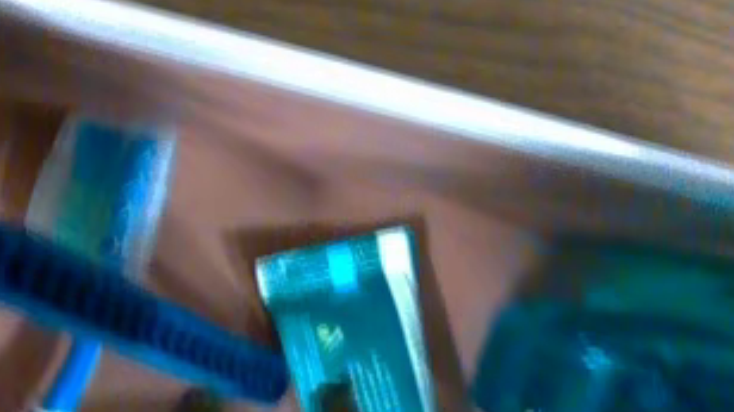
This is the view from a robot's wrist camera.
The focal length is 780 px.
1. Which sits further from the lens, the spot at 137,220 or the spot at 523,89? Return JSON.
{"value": "spot at 523,89"}
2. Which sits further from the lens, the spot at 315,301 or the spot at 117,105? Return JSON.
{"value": "spot at 315,301"}
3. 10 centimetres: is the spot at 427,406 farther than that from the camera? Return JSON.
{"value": true}
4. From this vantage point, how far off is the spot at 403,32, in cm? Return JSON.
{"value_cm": 18.3}
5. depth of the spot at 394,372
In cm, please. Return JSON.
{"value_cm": 16.4}
